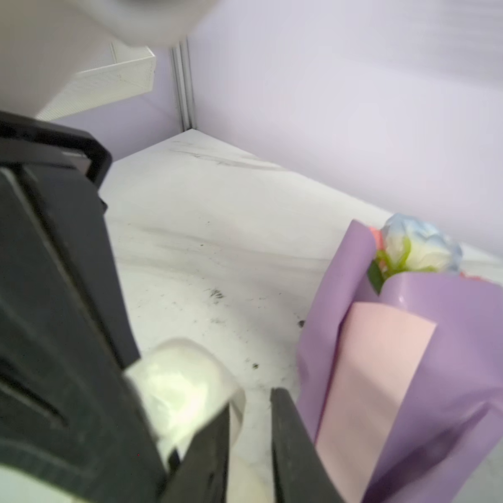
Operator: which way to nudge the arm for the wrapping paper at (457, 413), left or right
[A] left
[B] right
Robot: [B]
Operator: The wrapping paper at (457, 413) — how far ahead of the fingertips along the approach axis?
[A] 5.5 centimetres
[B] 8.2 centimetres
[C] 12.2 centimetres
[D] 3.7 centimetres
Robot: [A]
